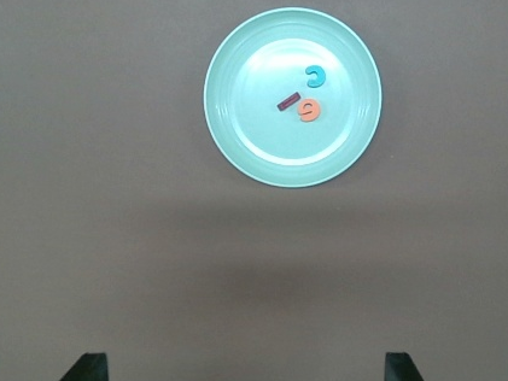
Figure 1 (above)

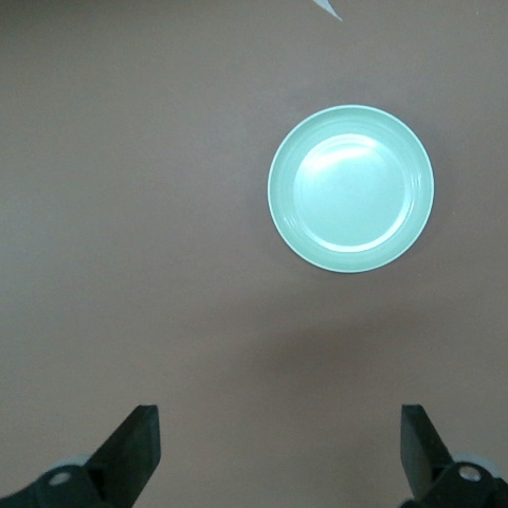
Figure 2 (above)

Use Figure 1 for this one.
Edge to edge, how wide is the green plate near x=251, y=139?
19.9 centimeters.
